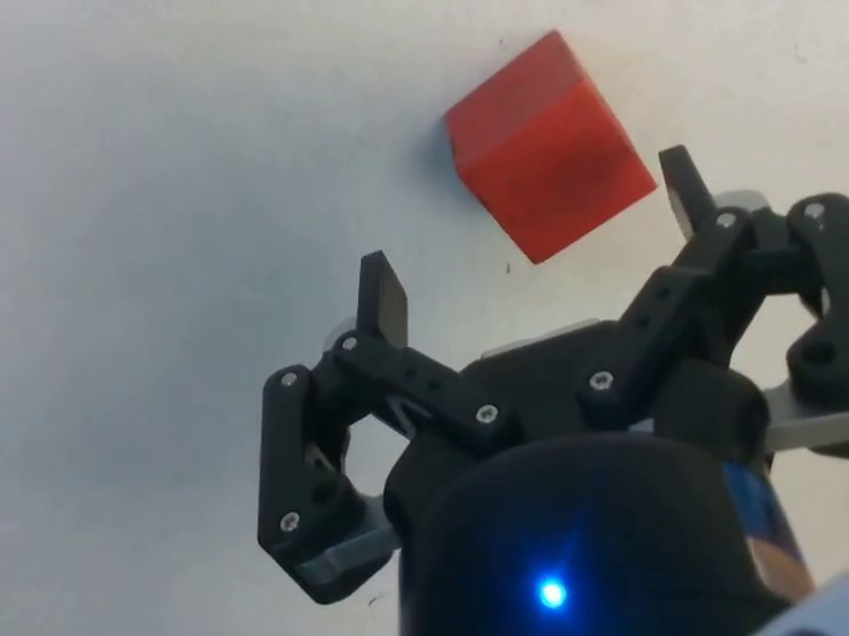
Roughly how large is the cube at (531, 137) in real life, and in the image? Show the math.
Physical size ≈ 6.7 cm
Edge pixels: (491, 77), (593, 229)
Apparent size = √((593 - 491)² + (229 - 77)²) = 183 px
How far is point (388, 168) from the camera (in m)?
0.316
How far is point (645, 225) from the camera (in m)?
0.338
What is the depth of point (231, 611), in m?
0.494
